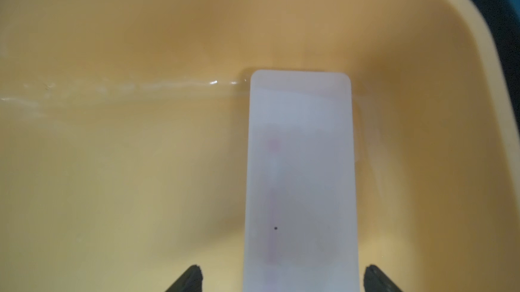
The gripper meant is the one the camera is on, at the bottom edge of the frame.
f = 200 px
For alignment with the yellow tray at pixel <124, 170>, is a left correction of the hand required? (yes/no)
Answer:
Yes
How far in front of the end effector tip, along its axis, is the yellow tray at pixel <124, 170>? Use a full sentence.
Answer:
Ignoring sideways offset, the yellow tray at pixel <124, 170> is ahead of the fingertips along the approach axis by 6.3 cm.
